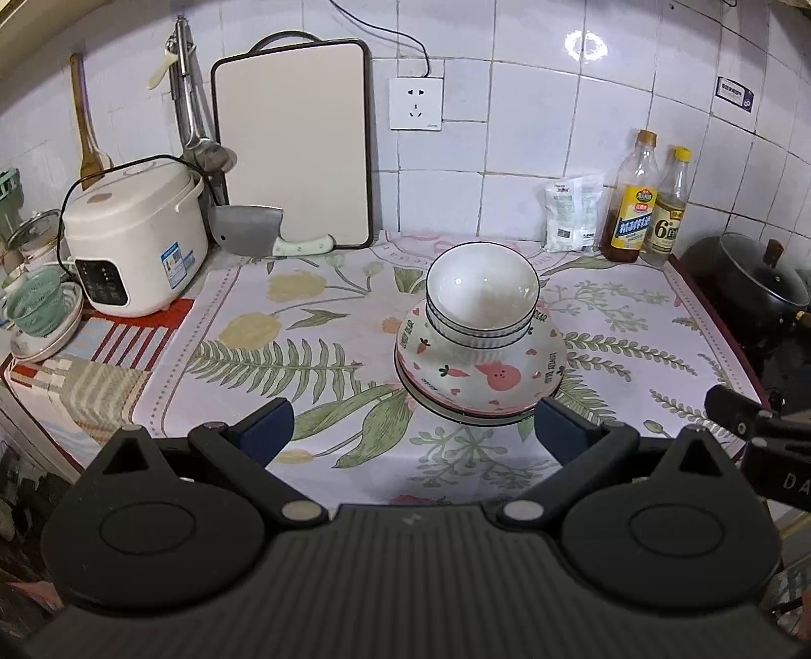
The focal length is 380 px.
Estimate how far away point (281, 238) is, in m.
0.67
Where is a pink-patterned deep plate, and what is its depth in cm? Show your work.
Position in the image: (479, 377)
Edges: (394, 354), (564, 367)
Span in the image = sqrt((564 - 394)**2 + (367 - 354)**2) = 170 px
Real span ~ 19.5 cm
Distance = focal length * real span / span in the image = 380 * 19.5 / 170 = 43.6 cm
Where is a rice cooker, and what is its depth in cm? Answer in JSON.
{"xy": [134, 238], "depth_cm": 44.3}
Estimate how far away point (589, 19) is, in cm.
42.5
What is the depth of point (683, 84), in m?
0.46
